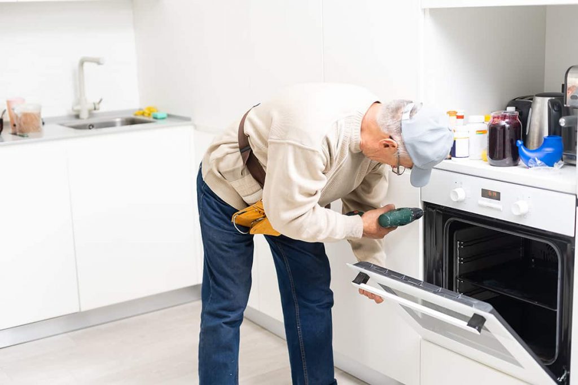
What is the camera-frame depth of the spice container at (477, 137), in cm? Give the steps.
Edge pixels: (477, 115), (477, 159)
Actual size across the line of sight ≈ 13.7 cm
Apparent size = 159 − 115 = 44 px
Focal length ≈ 740 px
Depth = focal length × actual size / apparent size = 740 × 13.7 / 44 = 230.4 cm
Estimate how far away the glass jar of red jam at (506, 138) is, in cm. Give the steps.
Edge pixels: (505, 110), (503, 166)
Actual size across the line of sight ≈ 16.1 cm
Apparent size = √((505 − 503)² + (166 − 110)²) = 56 px
Depth = focal length × actual size / apparent size = 740 × 16.1 / 56 = 212.8 cm
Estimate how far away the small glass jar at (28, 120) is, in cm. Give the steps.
Edge pixels: (28, 103), (28, 134)
Actual size across the line of sight ≈ 13.9 cm
Apparent size = 134 − 103 = 31 px
Depth = focal length × actual size / apparent size = 740 × 13.9 / 31 = 331.8 cm
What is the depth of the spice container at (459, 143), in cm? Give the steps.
Edge pixels: (461, 125), (460, 158)
Actual size across the line of sight ≈ 10.0 cm
Apparent size = √((461 − 460)² + (158 − 125)²) = 33 px
Depth = focal length × actual size / apparent size = 740 × 10.0 / 33 = 224.2 cm
